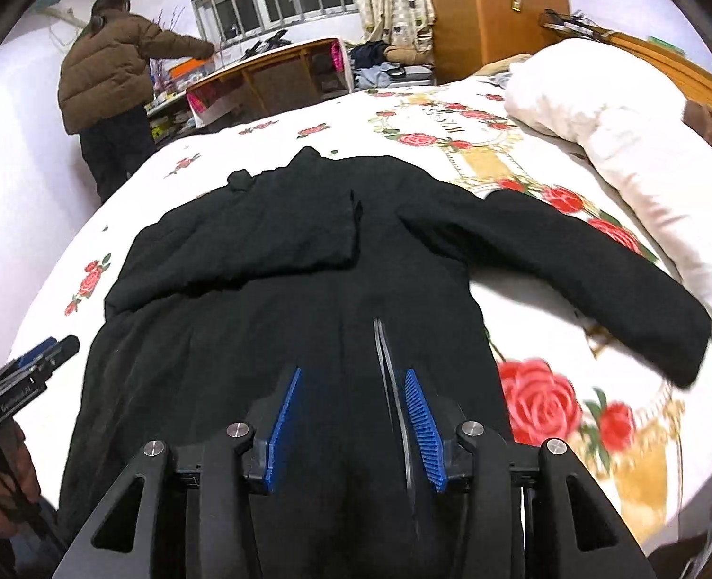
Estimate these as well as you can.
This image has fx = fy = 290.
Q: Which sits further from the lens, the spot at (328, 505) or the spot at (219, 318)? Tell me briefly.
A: Looks like the spot at (219, 318).
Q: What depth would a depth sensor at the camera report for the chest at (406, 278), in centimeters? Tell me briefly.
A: Estimated at 27.0 cm.
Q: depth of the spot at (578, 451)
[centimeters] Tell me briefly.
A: I'd estimate 16.2 cm.
